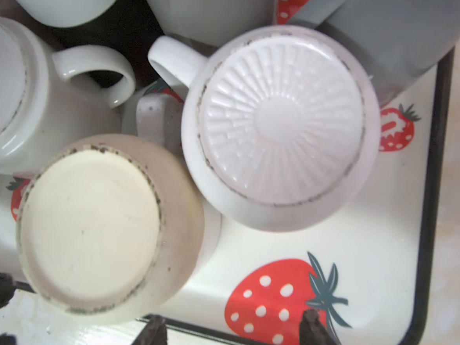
### Nudging the strawberry-printed tray at pixel x=395, y=272 so it sits nearer the image's vertical centre line means moving it which way, left or right?
left

### Pushing the strawberry-printed tray at pixel x=395, y=272 from its left side in the image, would it travel toward the edge or the middle of the photo?
the edge

### Of the gripper's right or left sides in the wrist camera view, which one lacks the grey mug?
left

### If I push the grey mug from its right side, will it move toward the centre or away from the centre of the photo?
toward the centre

